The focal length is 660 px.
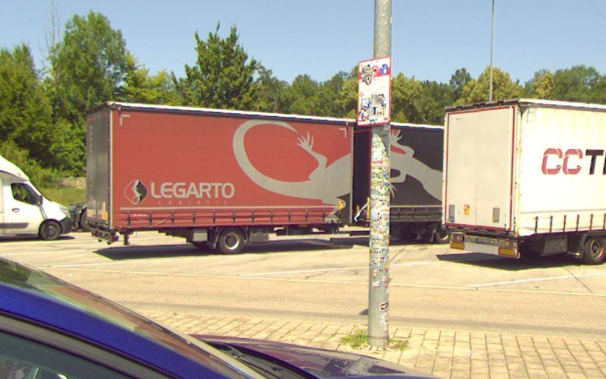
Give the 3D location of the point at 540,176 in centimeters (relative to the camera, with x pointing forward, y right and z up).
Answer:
(1643, 586, 30)

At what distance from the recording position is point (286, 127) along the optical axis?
19990mm

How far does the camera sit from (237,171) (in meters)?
19.1

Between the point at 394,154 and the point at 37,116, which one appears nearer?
the point at 394,154

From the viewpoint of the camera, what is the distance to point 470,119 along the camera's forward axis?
17.1 meters

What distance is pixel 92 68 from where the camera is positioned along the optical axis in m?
40.4

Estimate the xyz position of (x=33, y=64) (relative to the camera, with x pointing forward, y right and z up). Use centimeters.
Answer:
(4534, -1851, 817)

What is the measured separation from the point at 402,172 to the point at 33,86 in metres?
23.8

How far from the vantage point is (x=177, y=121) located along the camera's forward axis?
717 inches

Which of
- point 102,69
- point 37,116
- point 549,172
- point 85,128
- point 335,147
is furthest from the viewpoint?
point 102,69

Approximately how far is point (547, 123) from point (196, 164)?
9.26m

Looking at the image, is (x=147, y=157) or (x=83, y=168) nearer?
(x=147, y=157)

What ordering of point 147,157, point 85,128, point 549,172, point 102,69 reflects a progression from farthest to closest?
point 102,69 → point 85,128 → point 147,157 → point 549,172

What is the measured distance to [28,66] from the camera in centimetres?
4526

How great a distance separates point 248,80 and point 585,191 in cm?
3151

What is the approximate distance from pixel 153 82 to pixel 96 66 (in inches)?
157

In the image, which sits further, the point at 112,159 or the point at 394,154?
the point at 394,154

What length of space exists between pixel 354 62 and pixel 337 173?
1437 centimetres

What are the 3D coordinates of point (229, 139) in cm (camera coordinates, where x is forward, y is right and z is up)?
(1906, -211, 138)

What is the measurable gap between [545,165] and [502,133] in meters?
1.41

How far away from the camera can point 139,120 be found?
17656 millimetres

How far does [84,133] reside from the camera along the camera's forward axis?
19.2 m

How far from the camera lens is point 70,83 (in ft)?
132
